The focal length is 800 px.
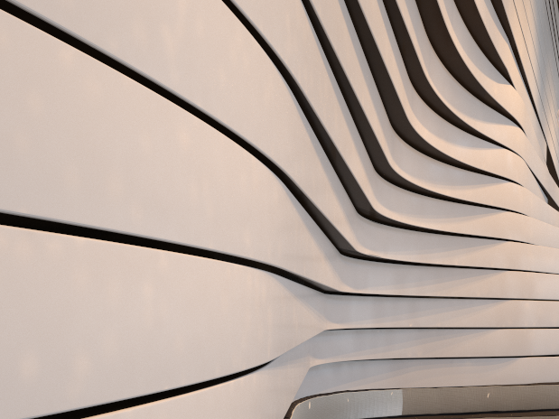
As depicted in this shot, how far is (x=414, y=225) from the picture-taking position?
13.6 feet

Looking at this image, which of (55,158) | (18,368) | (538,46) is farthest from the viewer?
(538,46)

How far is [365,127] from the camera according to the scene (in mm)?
2793

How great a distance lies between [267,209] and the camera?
4.67 feet

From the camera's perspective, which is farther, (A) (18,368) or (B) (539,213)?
(B) (539,213)

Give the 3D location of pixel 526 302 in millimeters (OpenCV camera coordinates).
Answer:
(1549, 572, 4889)

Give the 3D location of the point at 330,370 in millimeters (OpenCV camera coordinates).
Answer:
(270, 866, 4228)

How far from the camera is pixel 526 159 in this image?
5229mm

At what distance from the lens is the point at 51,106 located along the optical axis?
0.77 metres

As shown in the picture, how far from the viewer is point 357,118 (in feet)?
8.75

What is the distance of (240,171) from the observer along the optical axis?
1.25m

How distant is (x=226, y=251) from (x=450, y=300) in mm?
3636

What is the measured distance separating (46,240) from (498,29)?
12.7 feet

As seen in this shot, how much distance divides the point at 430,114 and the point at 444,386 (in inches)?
66.4

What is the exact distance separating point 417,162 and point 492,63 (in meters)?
0.85

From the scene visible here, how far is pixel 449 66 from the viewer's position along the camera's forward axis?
3890 millimetres

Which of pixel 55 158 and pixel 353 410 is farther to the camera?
pixel 353 410

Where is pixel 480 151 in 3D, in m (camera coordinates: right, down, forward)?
(1.14, -0.33, 4.52)

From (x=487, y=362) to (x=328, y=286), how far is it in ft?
7.47

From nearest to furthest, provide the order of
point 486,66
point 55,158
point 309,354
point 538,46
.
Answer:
point 55,158 → point 309,354 → point 486,66 → point 538,46

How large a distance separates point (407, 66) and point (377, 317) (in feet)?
4.98

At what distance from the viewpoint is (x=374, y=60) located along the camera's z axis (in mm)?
2649
